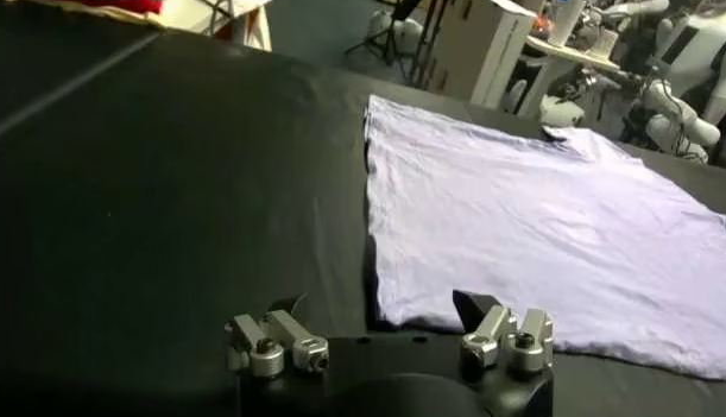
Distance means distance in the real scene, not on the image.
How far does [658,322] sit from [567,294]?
0.295 feet

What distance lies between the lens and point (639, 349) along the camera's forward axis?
31.7 cm

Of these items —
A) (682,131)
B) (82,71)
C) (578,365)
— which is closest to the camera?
(578,365)

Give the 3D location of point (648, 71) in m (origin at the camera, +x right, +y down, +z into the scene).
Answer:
(1.180, -0.565, 1.584)

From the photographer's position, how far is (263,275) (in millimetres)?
291

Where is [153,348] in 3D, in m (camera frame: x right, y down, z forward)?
(-0.122, 0.082, 0.228)

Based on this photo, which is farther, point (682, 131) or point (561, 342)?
point (682, 131)

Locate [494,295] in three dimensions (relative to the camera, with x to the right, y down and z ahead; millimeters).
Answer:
(113, 74, 331)

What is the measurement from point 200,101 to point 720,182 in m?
0.894

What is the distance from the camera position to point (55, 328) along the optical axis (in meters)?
0.223

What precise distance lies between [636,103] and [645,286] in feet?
6.779

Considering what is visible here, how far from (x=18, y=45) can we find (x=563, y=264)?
26.37 inches

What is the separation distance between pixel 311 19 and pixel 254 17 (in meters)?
3.027

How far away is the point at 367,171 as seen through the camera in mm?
444

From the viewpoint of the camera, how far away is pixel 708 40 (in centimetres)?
166.9

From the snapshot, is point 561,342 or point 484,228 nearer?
point 561,342

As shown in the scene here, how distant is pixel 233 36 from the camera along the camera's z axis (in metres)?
1.140

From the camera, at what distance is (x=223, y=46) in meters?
0.619

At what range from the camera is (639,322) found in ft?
1.141

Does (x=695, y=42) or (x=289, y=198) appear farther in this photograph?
(x=695, y=42)

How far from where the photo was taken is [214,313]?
256 mm

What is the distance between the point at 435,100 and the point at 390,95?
88mm

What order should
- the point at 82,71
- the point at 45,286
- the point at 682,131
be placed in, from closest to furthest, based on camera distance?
the point at 45,286 < the point at 82,71 < the point at 682,131
